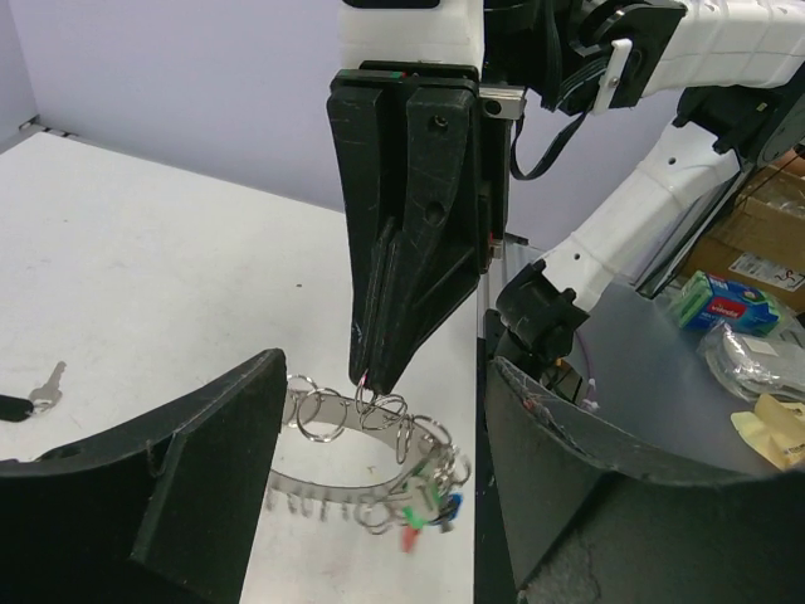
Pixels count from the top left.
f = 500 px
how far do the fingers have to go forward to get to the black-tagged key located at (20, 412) Around 4.6in forward.
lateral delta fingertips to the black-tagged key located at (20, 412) Estimate: 13.1in left.
